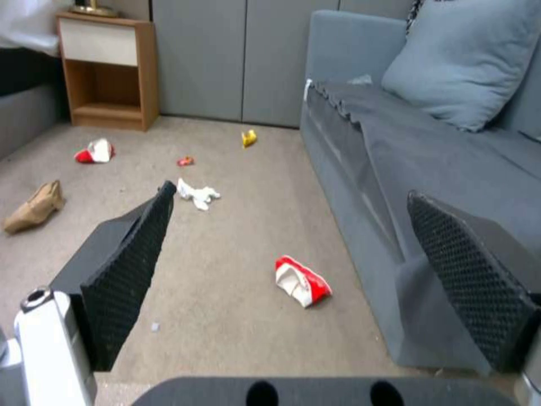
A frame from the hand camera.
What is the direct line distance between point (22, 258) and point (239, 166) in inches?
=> Approximately 31.0 in
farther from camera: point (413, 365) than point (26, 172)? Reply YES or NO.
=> NO
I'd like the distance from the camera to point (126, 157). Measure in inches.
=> Approximately 48.4 in
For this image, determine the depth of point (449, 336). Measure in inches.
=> Approximately 18.0 in
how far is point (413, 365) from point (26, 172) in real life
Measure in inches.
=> Approximately 52.9 in
